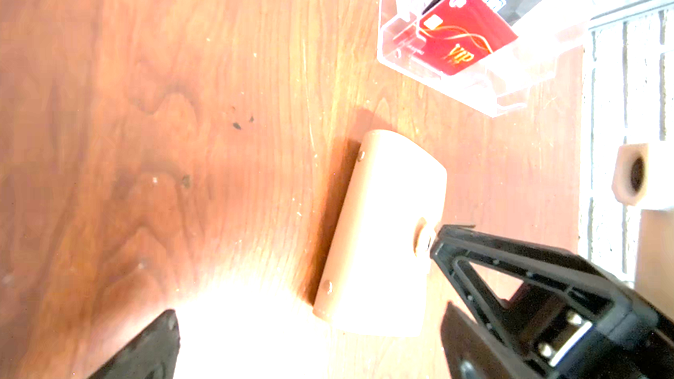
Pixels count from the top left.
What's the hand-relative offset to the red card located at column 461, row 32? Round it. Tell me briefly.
Estimate: 0.11 m right, 0.08 m up and 0.15 m forward.
